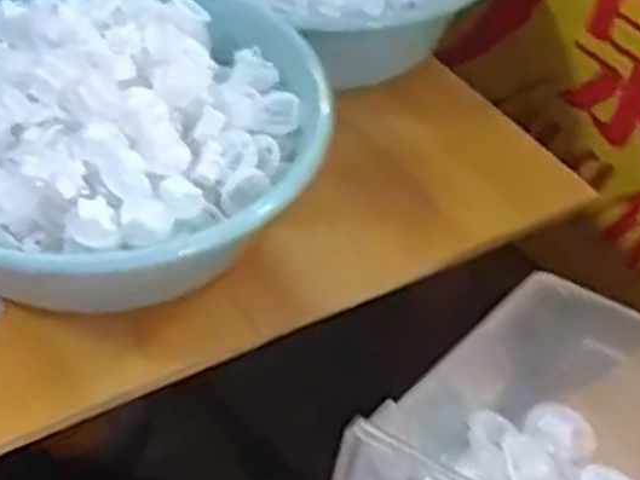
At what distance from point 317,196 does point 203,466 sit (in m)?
0.310

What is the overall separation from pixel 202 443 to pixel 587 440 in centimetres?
48.9

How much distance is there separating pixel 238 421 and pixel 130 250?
0.392 metres

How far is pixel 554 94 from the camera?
895 millimetres

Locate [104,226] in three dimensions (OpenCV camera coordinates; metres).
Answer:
(-0.122, -0.007, 0.522)

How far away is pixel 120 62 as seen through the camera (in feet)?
1.838

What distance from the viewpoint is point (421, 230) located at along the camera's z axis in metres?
0.749

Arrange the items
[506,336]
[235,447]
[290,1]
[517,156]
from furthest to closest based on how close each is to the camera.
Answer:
[235,447], [517,156], [290,1], [506,336]

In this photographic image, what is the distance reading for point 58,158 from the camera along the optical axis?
20.75 inches

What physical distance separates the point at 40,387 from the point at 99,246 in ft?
0.327

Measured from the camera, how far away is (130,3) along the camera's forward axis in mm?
602

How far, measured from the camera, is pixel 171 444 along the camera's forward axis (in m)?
0.851

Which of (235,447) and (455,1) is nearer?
(455,1)

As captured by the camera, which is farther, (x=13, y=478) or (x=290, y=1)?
(x=13, y=478)

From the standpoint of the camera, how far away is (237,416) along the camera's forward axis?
85.8cm

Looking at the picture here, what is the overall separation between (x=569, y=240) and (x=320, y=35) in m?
0.335

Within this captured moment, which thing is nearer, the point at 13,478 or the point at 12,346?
the point at 12,346

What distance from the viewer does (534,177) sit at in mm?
764

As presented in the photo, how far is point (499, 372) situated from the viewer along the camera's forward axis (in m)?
0.446

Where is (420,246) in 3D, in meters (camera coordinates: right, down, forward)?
(0.079, 0.006, 0.749)

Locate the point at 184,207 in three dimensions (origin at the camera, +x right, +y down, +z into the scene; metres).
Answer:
(-0.080, -0.019, 0.547)

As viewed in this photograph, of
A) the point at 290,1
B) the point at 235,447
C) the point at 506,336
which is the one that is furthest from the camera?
the point at 235,447

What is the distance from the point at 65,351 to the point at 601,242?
1.744 ft
